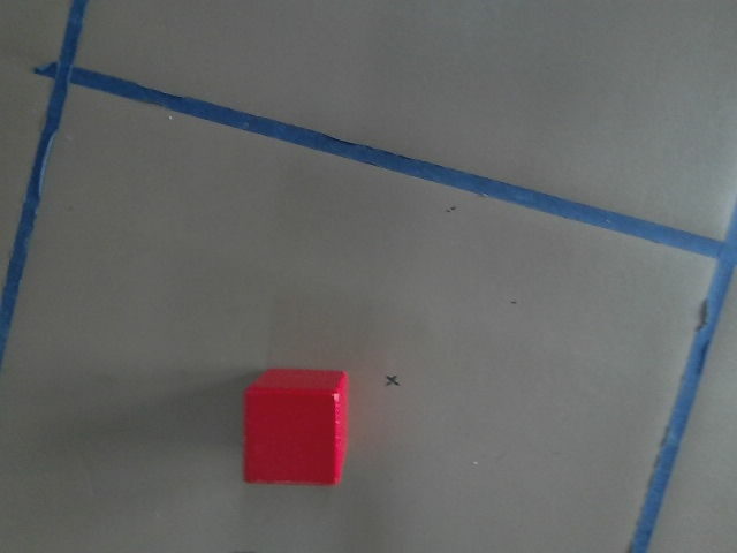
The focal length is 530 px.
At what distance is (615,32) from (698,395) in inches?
8.50

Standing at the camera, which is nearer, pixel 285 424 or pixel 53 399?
pixel 285 424

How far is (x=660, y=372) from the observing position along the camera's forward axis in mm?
313

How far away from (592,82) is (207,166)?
22.8 centimetres

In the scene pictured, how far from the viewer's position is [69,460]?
328 millimetres

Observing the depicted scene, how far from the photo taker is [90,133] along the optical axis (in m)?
0.32

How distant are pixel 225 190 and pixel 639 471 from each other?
0.30 meters

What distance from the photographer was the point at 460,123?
308 millimetres

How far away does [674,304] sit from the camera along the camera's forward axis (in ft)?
1.02

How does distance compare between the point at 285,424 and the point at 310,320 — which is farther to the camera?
the point at 310,320

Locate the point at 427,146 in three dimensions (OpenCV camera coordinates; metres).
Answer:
(0.034, -0.074, 0.310)

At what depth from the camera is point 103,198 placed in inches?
12.49

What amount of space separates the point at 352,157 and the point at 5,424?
10.60 inches

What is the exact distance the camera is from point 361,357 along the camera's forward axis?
0.32 m

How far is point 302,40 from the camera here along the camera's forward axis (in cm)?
30.9

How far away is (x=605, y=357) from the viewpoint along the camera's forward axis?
1.028 feet

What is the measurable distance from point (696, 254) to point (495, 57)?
0.532 ft

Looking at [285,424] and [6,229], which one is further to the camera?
[6,229]

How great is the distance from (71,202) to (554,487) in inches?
13.22

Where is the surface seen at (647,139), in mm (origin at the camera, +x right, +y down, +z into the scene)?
(159, -77, 305)

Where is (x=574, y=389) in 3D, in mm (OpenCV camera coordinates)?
(121, 68, 315)
